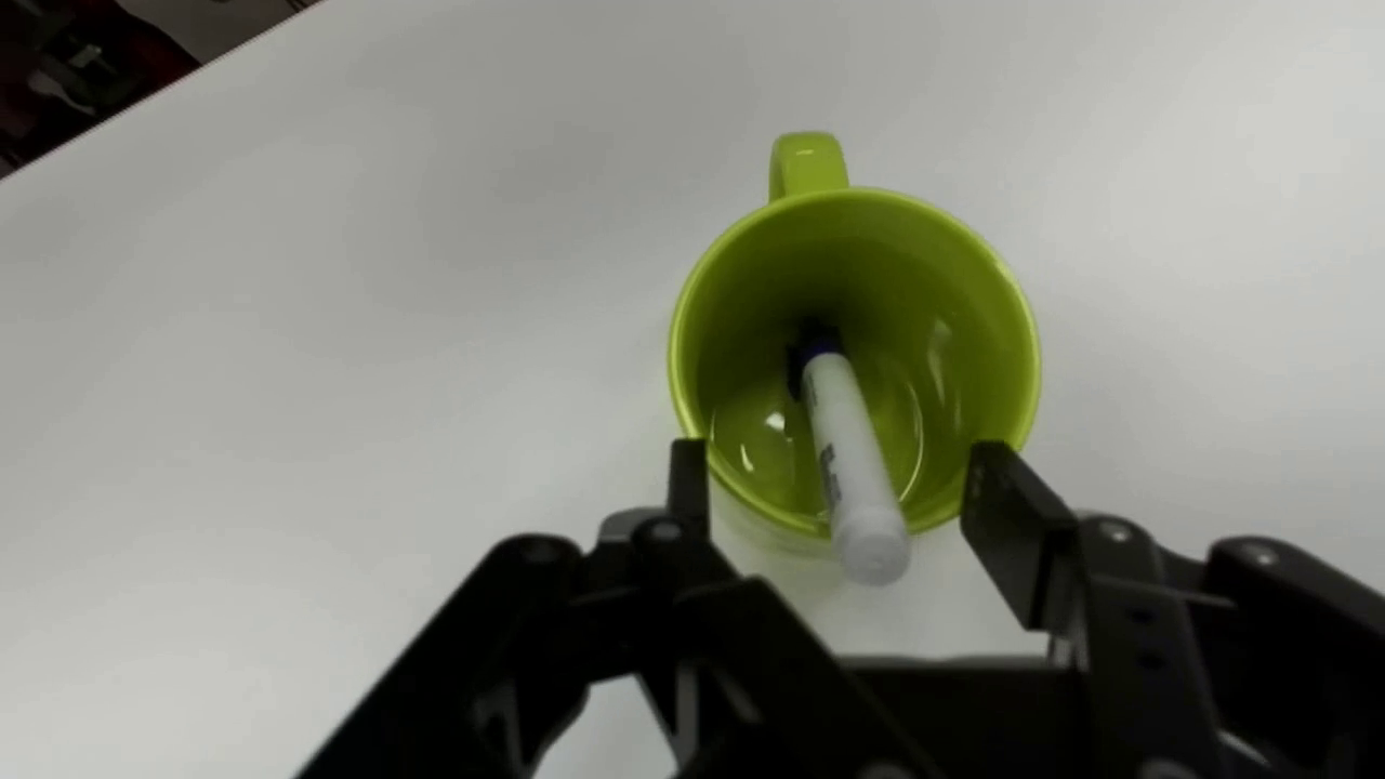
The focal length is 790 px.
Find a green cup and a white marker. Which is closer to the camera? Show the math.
Green cup: at (848, 255), depth ≈ 20.8 cm
White marker: at (858, 493), depth ≈ 15.9 cm
Depths: 15.9 < 20.8
Closer to the camera: white marker
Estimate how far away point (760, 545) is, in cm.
26.2
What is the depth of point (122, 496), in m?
0.279
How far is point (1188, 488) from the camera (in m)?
0.261
